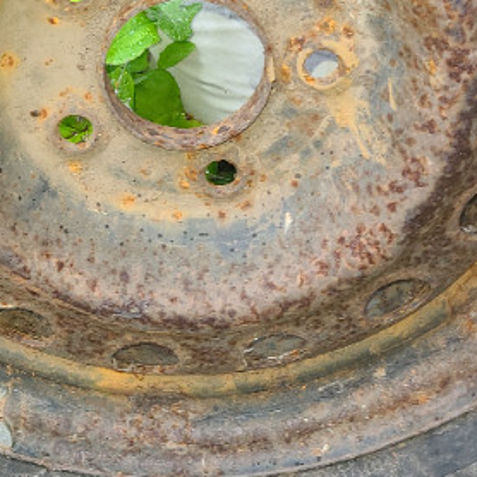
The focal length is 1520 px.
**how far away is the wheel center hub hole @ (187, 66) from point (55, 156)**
Approximately 19.4 cm

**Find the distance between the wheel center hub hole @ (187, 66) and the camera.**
Approximately 70.5 cm

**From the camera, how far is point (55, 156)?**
Approximately 52.0 cm

